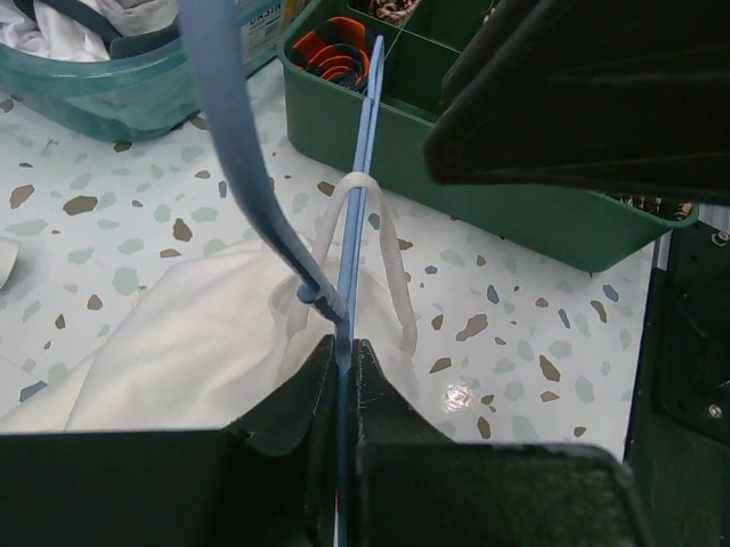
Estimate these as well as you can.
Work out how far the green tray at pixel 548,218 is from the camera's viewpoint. About 31.9 cm.
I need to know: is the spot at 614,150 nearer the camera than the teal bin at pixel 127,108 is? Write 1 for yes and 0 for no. 1
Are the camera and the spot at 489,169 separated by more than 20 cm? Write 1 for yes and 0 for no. 0
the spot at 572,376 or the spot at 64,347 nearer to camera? That would be the spot at 64,347.
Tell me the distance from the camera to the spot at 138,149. 33.6 cm.
